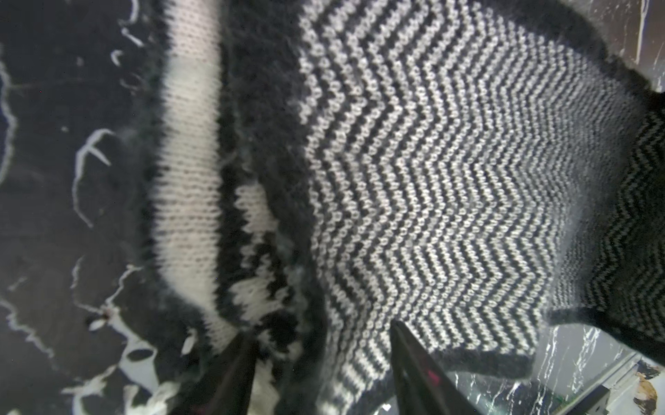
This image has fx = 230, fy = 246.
**Question:** I need the offset from my fingertips to the scarf seen at [450, 179] along my own left/right, up/down and forward/back axes. Measure in centimeters. Reply in plain English.
**Answer:** 6.0 centimetres right, 4.7 centimetres up and 4.3 centimetres forward, relative to the hand.

